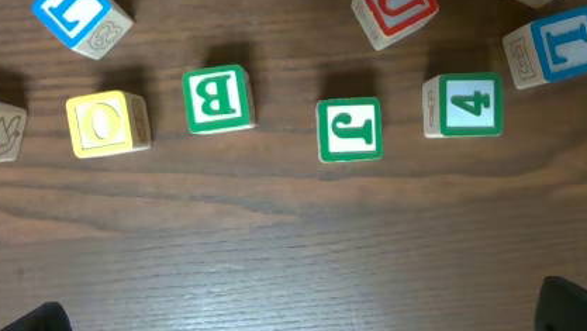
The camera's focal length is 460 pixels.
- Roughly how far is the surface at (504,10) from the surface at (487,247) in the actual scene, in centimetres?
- about 12.9 centimetres
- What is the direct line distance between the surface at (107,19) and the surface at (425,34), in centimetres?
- about 16.5 centimetres
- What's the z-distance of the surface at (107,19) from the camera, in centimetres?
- about 22.5 centimetres
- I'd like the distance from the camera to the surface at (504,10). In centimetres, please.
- about 24.6 centimetres
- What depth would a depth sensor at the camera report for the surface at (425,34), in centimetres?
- about 24.7 centimetres
